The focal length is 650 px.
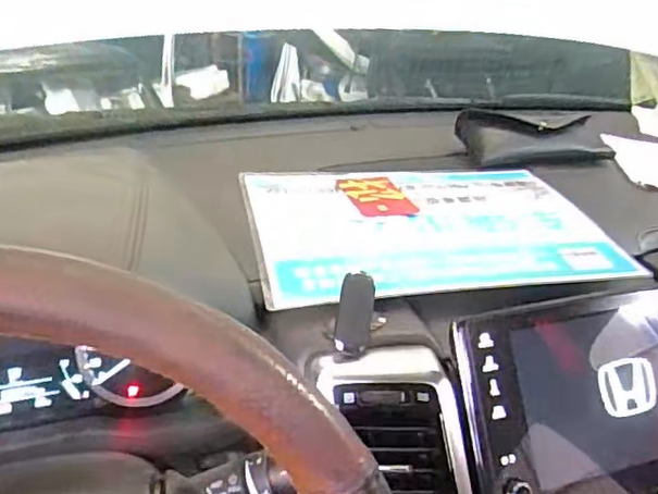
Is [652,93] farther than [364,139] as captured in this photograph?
Yes

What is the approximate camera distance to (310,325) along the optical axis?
0.455m

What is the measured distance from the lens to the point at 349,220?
55.3 cm

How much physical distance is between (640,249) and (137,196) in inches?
16.68

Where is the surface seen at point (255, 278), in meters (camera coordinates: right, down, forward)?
(-0.054, 0.023, 0.477)

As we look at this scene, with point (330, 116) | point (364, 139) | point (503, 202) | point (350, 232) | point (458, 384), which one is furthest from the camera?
point (330, 116)

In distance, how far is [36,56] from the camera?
2.579m

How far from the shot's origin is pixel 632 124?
83.9cm

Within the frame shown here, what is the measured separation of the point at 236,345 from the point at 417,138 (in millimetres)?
541

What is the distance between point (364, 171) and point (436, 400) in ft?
0.974

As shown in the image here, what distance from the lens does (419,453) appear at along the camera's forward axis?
0.426 meters

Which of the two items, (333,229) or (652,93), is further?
(652,93)

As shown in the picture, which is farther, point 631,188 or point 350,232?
point 631,188

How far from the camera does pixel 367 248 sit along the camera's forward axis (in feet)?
1.714

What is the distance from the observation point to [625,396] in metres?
0.456

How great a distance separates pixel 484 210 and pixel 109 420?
0.365 metres

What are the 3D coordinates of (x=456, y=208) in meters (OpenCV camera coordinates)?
(0.115, -0.035, 0.590)

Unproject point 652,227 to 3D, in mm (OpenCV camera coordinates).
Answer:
(299, -18, 602)

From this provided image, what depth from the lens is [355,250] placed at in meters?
0.520

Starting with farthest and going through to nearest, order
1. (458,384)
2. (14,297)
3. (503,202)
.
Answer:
1. (503,202)
2. (458,384)
3. (14,297)

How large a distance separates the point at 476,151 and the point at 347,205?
0.632 feet

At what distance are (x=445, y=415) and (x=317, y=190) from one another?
0.841ft

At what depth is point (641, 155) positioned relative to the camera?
2.498 feet
